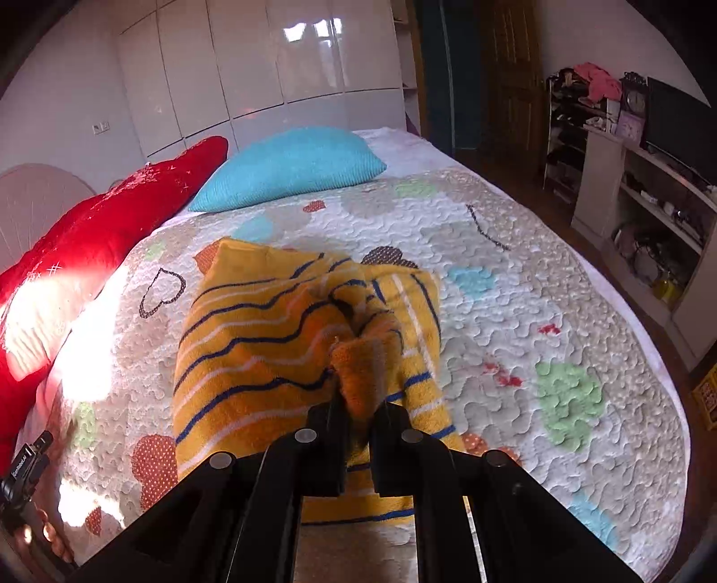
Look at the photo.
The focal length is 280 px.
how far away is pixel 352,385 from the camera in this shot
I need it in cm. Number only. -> 9.3
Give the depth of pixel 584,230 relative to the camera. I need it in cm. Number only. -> 116.5
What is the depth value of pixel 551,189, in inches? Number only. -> 63.4
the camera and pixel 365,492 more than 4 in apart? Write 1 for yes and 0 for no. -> 1
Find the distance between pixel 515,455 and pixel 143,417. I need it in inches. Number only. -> 14.4
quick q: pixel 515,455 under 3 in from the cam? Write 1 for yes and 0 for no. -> 0
